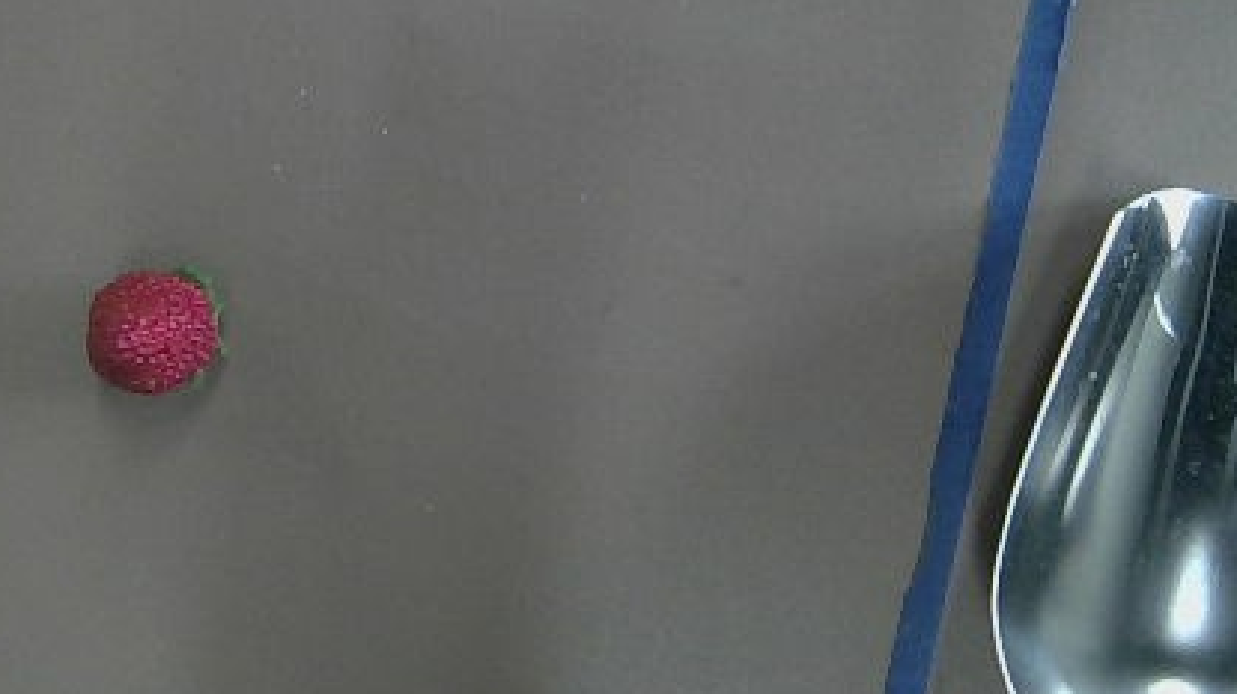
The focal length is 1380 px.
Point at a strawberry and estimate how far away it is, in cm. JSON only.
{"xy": [153, 317], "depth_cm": 33.3}
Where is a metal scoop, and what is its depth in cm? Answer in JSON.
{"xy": [1220, 561], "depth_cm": 32.0}
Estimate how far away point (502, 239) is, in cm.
35.1
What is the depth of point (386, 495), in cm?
35.4
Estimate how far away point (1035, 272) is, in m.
0.341
